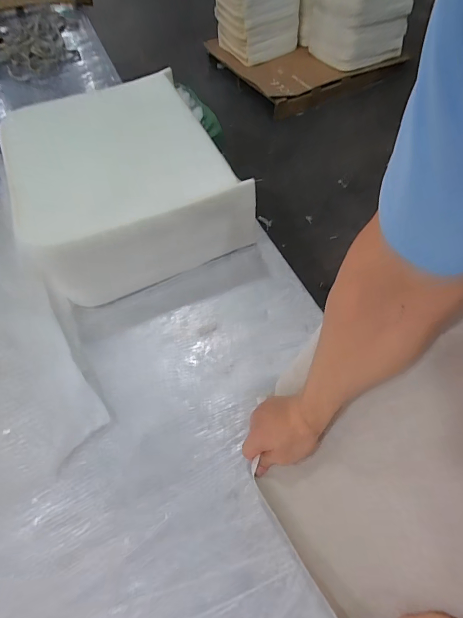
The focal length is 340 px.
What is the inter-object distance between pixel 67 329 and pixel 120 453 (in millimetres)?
250

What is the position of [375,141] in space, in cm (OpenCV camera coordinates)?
(75.7, -87.8, 180.9)

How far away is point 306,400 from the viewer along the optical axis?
16.36 inches

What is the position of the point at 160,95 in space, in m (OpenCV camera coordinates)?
(-0.156, -0.464, 0.746)

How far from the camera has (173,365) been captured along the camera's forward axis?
0.608 m

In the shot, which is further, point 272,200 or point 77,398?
point 272,200

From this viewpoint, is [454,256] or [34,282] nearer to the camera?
[454,256]

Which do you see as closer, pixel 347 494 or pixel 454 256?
pixel 454 256

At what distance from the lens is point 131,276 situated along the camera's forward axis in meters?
0.664

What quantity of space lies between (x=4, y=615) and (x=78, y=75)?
4.970 ft

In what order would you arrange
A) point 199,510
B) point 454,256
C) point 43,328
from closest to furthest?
point 454,256 < point 199,510 < point 43,328

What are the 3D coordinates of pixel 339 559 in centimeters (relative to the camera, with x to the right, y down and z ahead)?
(13.5, 31.5, 41.9)

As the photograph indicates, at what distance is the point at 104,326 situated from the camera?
648mm

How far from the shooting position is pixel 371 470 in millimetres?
420

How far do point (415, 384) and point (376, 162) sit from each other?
175.2 cm

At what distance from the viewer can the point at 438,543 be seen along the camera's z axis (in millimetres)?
360

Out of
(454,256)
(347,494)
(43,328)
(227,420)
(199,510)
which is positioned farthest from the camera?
(43,328)

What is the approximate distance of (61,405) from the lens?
566mm

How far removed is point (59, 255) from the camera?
1.862 feet

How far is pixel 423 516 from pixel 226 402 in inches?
12.12

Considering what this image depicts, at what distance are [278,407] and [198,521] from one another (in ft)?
0.676

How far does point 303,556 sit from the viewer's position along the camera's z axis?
432 mm

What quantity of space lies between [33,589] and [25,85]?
1.480m
